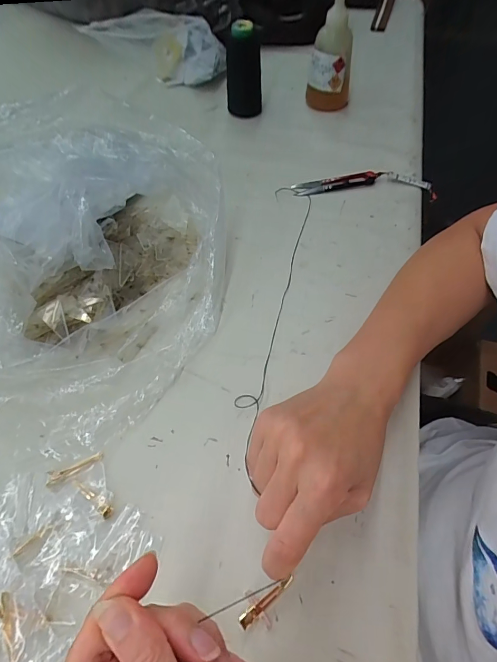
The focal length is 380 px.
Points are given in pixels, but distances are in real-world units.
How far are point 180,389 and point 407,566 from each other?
0.22 metres

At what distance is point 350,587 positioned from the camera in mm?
258

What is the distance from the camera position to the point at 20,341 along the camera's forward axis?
1.095 feet

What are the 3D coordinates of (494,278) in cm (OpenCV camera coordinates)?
(20.8, -4.5, 31.8)

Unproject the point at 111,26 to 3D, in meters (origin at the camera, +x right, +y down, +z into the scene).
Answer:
(-0.185, -0.410, 0.507)

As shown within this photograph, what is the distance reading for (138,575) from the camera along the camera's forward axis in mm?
176

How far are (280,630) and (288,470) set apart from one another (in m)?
0.11

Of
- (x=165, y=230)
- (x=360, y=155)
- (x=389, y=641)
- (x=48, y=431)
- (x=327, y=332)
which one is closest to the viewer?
(x=389, y=641)

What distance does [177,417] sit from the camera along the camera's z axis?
32.9 centimetres

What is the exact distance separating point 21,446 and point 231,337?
0.633 feet

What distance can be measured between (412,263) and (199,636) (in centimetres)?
33.2

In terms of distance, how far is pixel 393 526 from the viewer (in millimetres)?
279

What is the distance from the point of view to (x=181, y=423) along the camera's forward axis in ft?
1.07

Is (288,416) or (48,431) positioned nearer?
(288,416)

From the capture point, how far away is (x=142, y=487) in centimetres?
29.6

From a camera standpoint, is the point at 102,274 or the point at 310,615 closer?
the point at 310,615

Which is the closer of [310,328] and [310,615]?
[310,615]

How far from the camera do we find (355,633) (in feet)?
0.81

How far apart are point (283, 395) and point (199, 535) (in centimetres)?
12.9

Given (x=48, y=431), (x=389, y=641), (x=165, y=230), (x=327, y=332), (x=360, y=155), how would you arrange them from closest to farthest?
(x=389, y=641) → (x=48, y=431) → (x=327, y=332) → (x=165, y=230) → (x=360, y=155)

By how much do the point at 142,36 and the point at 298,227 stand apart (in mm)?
360

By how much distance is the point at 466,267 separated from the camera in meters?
0.34

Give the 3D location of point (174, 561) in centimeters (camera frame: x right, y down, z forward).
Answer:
(-5.3, 16.4, 26.8)
